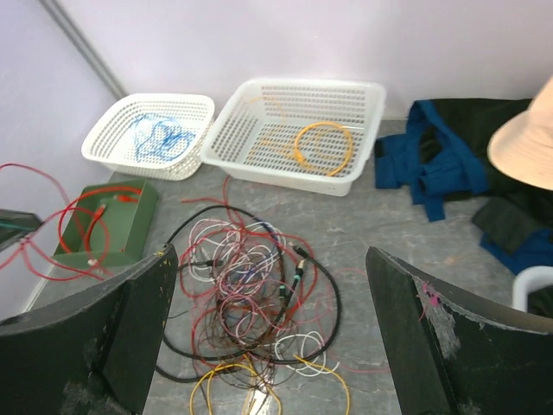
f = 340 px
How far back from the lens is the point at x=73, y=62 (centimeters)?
roughly 86.2 centimeters
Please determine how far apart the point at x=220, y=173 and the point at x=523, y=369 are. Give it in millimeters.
roughly 785 millimeters
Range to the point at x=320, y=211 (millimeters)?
roughly 686 millimeters
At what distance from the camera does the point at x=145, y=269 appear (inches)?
roughly 4.5 inches
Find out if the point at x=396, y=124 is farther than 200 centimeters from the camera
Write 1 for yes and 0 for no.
0
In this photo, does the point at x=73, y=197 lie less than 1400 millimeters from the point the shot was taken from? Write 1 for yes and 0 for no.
1
